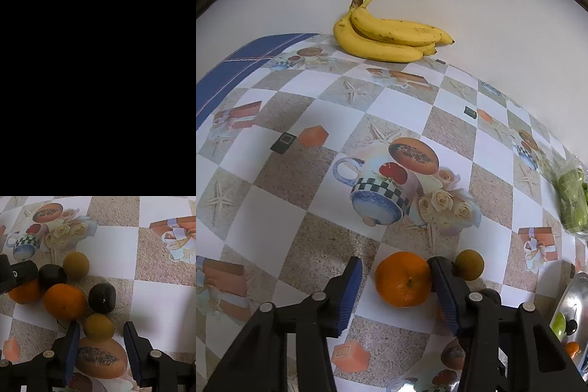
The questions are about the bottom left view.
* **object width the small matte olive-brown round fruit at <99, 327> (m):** 0.024
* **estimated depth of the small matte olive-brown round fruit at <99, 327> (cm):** 11.3
